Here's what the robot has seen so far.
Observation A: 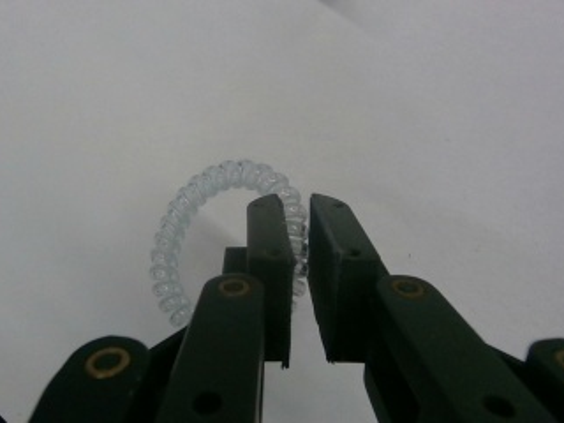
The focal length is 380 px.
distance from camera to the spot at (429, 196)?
About 18.9 centimeters

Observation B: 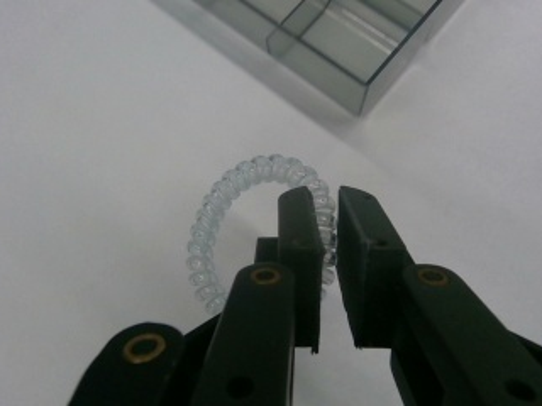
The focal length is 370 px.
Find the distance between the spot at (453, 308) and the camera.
About 6.1 centimeters

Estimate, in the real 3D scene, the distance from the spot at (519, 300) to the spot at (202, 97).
About 20.0 centimeters

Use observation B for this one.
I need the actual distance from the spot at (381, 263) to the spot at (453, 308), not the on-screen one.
About 1.7 centimeters

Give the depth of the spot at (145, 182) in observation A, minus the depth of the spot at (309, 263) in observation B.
10.9 centimeters

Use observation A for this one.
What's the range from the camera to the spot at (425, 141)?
About 19.3 centimeters

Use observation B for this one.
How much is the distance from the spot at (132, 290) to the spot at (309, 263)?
About 14.7 centimeters

